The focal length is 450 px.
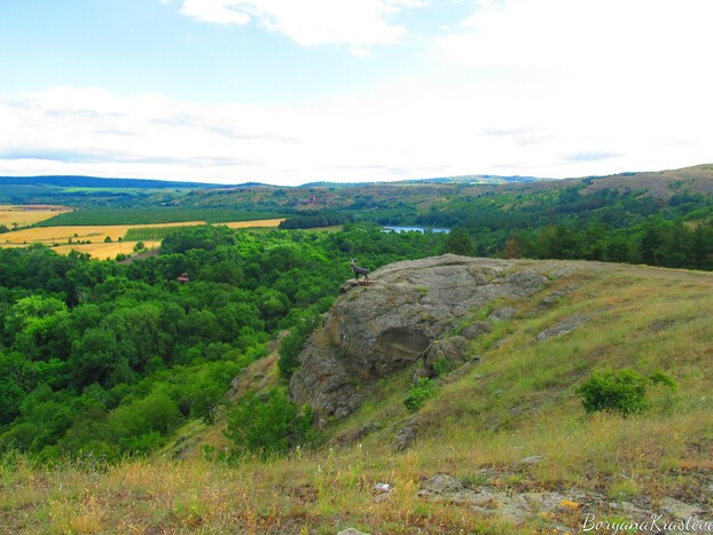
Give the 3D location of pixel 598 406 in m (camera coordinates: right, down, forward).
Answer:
(5.88, 3.37, 10.79)

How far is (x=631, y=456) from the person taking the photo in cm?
771

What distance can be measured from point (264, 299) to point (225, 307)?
303 inches

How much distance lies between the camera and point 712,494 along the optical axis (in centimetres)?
651

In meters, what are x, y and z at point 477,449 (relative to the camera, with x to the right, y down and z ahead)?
(2.62, 3.95, 9.68)

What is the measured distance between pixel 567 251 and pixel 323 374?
31.6 meters

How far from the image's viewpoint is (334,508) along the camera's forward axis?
263 inches

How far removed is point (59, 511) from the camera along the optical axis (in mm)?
6605

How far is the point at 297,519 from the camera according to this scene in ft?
21.4

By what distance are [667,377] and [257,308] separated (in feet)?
195

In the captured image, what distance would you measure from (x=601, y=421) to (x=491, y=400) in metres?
4.64

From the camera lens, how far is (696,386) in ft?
36.9

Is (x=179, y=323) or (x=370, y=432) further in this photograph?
(x=179, y=323)

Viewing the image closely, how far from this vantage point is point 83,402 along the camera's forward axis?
41.1 metres

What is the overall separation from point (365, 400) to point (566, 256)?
31.7 meters

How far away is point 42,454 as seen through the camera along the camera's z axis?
28.9 meters

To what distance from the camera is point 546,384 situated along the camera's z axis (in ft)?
46.8

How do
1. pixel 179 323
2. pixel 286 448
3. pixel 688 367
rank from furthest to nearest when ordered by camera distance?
pixel 179 323, pixel 286 448, pixel 688 367

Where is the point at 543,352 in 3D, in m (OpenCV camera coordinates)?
(6.96, 3.16, 16.56)

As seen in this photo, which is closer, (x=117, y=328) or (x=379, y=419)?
(x=379, y=419)

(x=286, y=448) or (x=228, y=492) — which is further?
(x=286, y=448)

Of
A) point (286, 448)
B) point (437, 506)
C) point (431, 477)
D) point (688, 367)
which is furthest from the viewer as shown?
point (286, 448)

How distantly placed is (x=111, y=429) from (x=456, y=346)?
2377 centimetres
